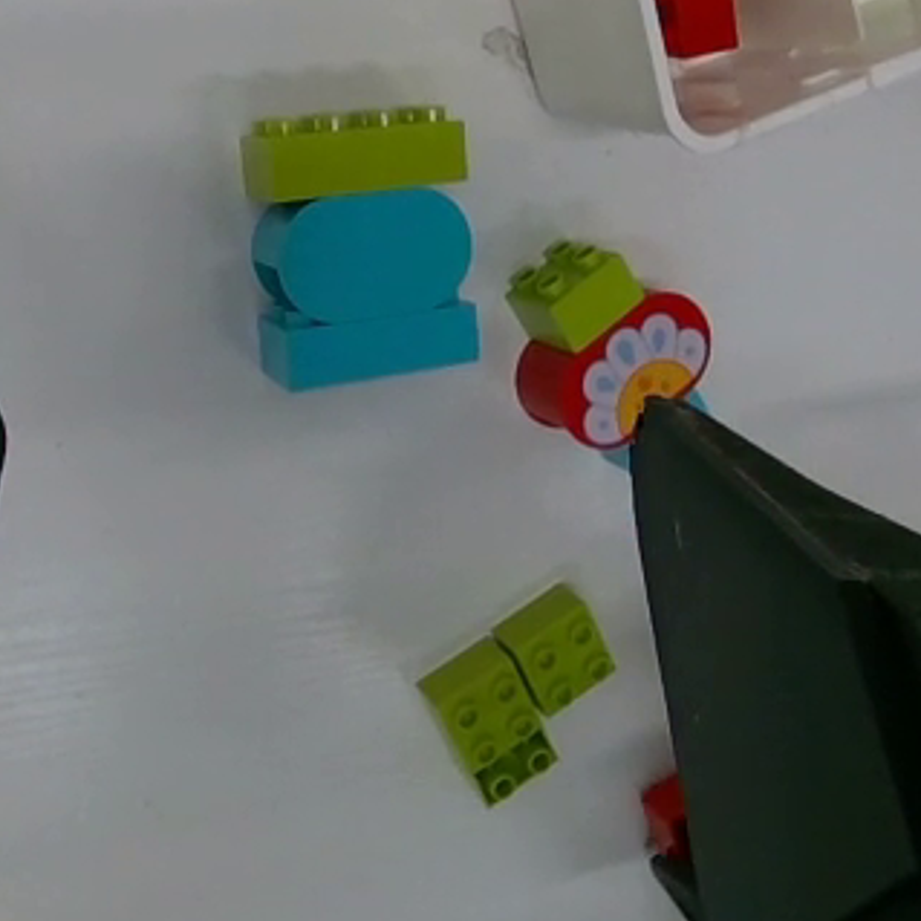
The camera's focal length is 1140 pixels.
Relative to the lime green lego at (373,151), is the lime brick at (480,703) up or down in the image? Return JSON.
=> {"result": "down"}
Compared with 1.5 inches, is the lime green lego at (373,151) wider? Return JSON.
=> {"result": false}
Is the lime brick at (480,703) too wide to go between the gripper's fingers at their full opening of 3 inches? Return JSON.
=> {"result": false}
